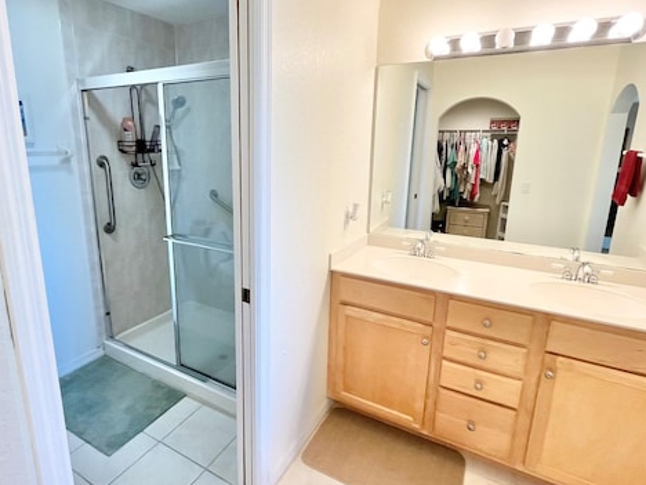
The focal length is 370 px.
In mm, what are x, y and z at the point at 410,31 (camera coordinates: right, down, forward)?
(465, -1144, 1987)

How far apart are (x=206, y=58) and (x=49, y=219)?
5.15 ft

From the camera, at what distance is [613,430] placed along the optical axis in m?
1.56

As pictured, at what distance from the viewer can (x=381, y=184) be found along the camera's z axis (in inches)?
90.3

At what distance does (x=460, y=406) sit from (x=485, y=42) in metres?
1.74

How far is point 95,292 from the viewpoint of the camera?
2472 millimetres

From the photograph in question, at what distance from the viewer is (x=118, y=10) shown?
7.56ft

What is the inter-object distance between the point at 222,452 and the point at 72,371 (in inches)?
49.4

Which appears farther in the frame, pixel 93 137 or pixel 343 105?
pixel 93 137

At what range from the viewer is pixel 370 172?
2.25m

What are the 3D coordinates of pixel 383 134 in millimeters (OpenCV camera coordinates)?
(350, -651, 2227)

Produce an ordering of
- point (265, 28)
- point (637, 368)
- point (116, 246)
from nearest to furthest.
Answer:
point (265, 28), point (637, 368), point (116, 246)

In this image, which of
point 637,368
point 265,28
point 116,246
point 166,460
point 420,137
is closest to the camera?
point 265,28

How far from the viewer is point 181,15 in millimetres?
2514

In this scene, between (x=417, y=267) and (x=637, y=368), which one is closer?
(x=637, y=368)

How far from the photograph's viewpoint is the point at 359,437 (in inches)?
80.3

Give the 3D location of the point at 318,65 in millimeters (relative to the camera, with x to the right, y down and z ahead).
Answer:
(-25, -737, 1511)

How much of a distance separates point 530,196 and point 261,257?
1.48 m

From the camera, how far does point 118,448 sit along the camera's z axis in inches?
73.0

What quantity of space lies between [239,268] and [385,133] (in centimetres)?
131

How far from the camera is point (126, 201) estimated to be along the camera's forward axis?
8.45 feet

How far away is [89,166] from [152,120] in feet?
1.76

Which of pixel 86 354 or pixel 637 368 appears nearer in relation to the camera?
pixel 637 368
